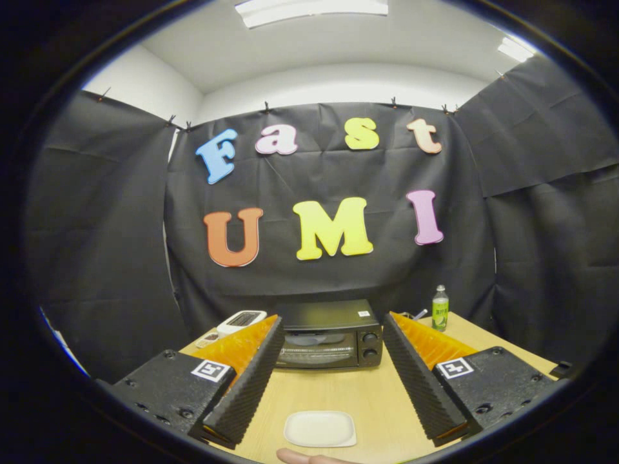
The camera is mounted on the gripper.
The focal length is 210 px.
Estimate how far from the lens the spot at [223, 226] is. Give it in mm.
It's about 989 mm away.
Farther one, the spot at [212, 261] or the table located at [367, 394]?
My answer is the spot at [212, 261].
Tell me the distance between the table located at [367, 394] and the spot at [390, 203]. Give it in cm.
Straight line: 90.0 cm.
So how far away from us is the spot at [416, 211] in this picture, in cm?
The spot at [416, 211] sits about 90.7 cm away.
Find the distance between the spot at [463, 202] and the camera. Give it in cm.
About 90.2 cm from the camera.
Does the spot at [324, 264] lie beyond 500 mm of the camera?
Yes.
